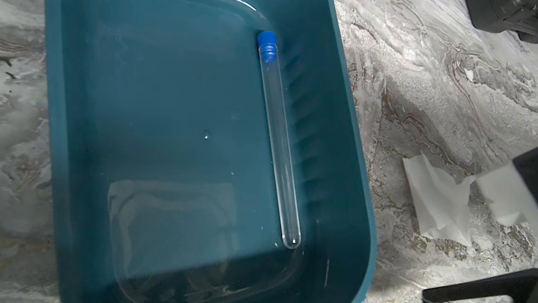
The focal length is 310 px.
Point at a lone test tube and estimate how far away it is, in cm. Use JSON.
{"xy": [279, 142], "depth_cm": 24.7}
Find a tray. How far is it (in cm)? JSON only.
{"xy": [53, 105], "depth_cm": 12.1}
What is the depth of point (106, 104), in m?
0.187
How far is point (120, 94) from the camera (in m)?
0.192
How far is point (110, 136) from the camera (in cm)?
18.5
